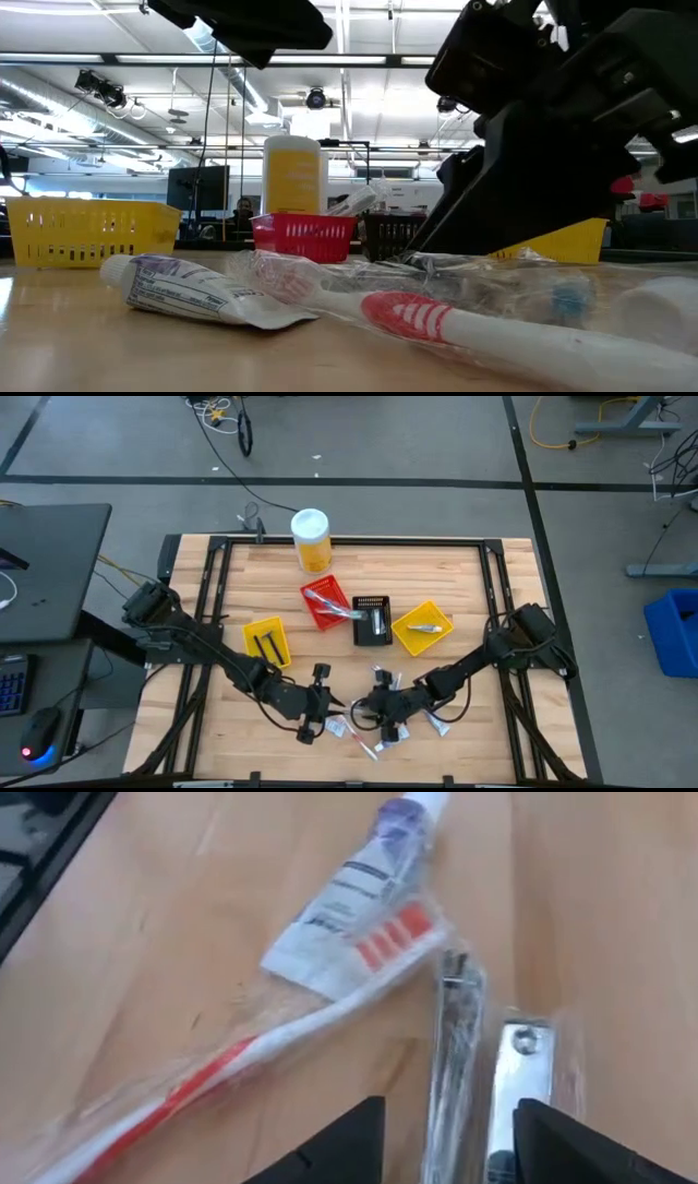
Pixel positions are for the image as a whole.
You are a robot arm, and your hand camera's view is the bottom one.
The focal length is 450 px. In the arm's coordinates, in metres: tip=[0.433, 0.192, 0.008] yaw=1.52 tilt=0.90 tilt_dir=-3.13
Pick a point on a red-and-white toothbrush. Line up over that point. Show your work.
Red-and-white toothbrush: pixel (269, 1043)
Going straight down, the gripper lands at: (461, 1125)
Offset right in the picture ≈ -0.060 m
Offset up in the picture ≈ 0.030 m
Picture right, in the arm's axes = (cos(yaw), sin(yaw)) = (cos(1.52), sin(1.52)) = (0.051, 0.999)
Picture up, in the arm's axes = (-sin(yaw), cos(yaw)) = (-0.999, 0.051)
Move = offset right × picture right + offset up × picture up = -0.060 × (0.051, 0.999) + 0.030 × (-0.999, 0.051) = (-0.033, -0.058) m
Goal = tip + move = (0.433, 0.192) + (-0.033, -0.058) = (0.400, 0.134) m
Length of the move = √((-0.033)² + (-0.058)²) = 0.067 m
Lined up before the move (within 0.02 m)? 0.067 ≥ 0.02, so no
